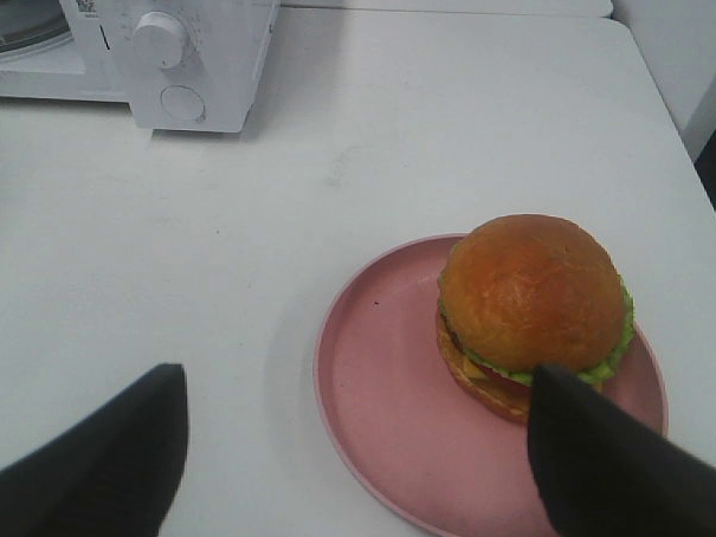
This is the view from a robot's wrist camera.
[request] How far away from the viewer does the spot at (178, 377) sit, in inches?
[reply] 4.4
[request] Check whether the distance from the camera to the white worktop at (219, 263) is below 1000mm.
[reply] Yes.
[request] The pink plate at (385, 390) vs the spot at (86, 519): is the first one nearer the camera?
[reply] No.
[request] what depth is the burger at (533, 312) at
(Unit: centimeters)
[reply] 29.5
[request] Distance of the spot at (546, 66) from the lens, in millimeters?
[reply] 608
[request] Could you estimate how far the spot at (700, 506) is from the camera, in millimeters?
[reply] 72
